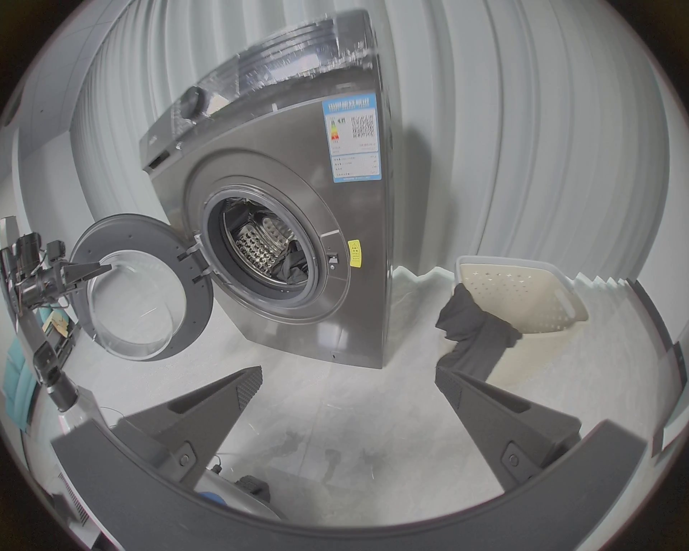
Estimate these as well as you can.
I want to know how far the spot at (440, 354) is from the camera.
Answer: approximately 59.8 centimetres
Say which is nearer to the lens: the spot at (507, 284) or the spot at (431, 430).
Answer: the spot at (431, 430)
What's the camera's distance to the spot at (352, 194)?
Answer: approximately 25.6 centimetres
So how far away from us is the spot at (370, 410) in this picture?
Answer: approximately 50.9 centimetres
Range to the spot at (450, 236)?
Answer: approximately 84.1 centimetres
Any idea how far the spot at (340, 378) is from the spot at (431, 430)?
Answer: approximately 34.9 centimetres
